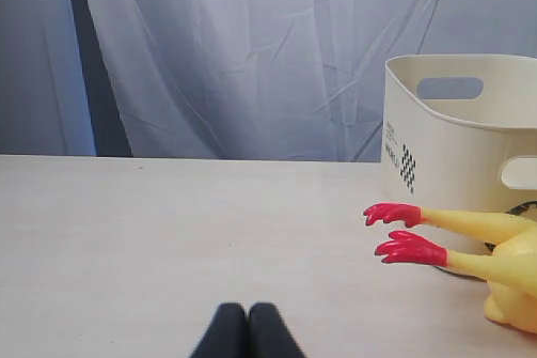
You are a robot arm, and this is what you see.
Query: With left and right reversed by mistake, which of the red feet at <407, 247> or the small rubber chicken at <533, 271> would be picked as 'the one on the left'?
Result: The small rubber chicken
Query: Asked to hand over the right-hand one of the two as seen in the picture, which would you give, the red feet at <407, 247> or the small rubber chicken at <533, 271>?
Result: The small rubber chicken
